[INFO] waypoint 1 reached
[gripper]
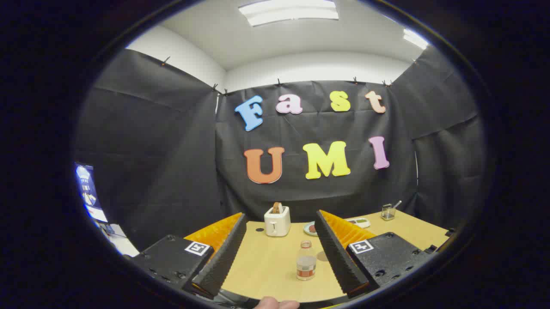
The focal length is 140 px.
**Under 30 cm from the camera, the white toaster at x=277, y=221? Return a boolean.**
false

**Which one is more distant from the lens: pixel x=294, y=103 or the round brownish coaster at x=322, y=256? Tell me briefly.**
pixel x=294, y=103

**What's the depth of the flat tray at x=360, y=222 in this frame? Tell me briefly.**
Estimated at 70.6 cm.

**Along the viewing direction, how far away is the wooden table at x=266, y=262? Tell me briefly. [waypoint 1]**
That's 44.4 cm.

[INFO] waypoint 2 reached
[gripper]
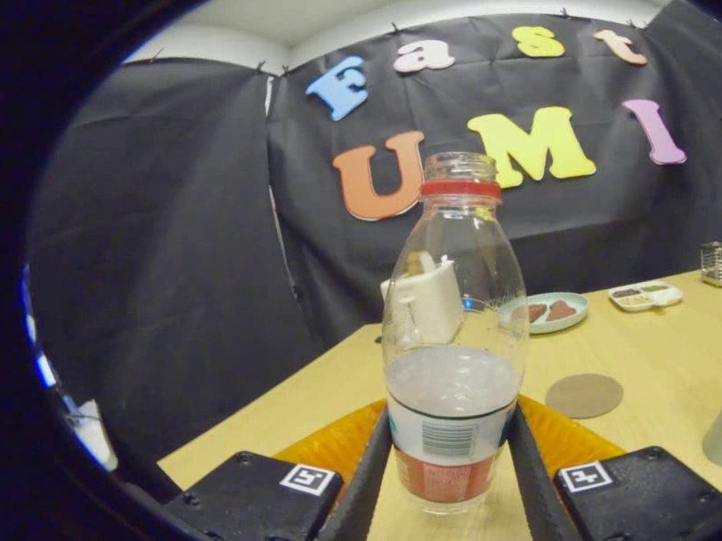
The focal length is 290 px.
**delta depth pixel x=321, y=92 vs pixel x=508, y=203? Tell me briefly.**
Pixel x=321, y=92 sits 32.0 cm further back.

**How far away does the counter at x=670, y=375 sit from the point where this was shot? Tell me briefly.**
15.7 cm or so.

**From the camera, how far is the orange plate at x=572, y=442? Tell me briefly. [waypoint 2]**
I'd say 6.8 cm.

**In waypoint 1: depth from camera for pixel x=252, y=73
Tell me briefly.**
It's about 187.1 cm away.

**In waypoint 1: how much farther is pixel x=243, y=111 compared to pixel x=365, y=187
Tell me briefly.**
About 32.7 cm further away.

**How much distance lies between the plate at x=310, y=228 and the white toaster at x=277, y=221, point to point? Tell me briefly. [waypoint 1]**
Close to 22.8 cm.

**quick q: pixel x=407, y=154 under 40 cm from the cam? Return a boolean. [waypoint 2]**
false

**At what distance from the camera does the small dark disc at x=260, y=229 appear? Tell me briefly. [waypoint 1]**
It's roughly 81.8 cm from the lens.

